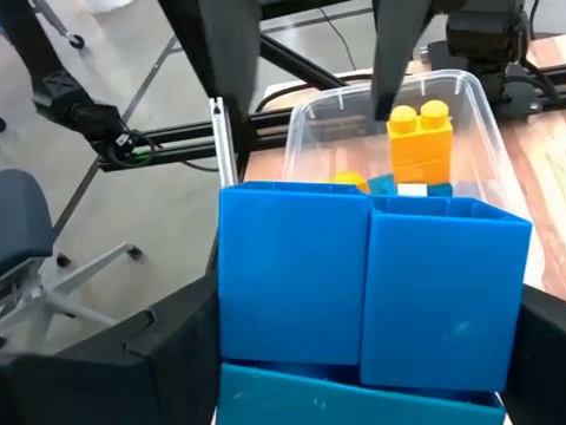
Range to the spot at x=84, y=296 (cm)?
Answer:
170 centimeters
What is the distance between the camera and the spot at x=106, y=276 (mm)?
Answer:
1735 millimeters
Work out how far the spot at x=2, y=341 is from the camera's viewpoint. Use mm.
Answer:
1627 millimeters
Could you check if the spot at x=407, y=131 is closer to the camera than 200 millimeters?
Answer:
no
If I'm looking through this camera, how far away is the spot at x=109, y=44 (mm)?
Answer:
3524 millimeters
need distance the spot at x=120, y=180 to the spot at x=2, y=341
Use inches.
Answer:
36 inches
